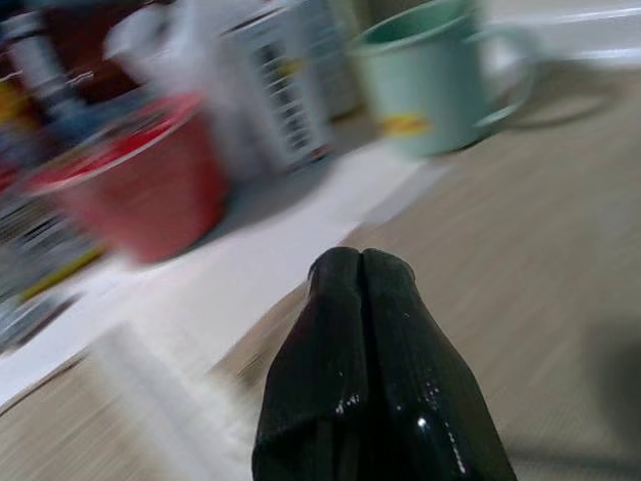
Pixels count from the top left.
<question>How far from the camera would you say the surface at (415, 104) is? A rough figure will do.</question>
<answer>0.27 m.</answer>
<question>How far from the camera would you say the surface at (403, 94) is? A rough figure will do.</question>
<answer>0.27 m.</answer>
<question>How far from the camera would you say the surface at (609, 227) is? A rough figure will do.</question>
<answer>0.20 m.</answer>
<question>How far from the camera would you say the surface at (438, 86) is? A rough figure will do.</question>
<answer>0.26 m.</answer>
<question>How far from the camera would you say the surface at (508, 191) is? A rough figure will do.</question>
<answer>0.24 m.</answer>
<question>How far from the camera would you say the surface at (227, 207) is? A rough figure will do.</question>
<answer>0.34 m.</answer>
<question>Roughly how far is the surface at (227, 207) from the surface at (415, 104) in the actual scene? A rough figure will do.</question>
<answer>0.17 m.</answer>
<question>Depth to the surface at (594, 15), please. A rough figure will do.</question>
<answer>0.32 m.</answer>
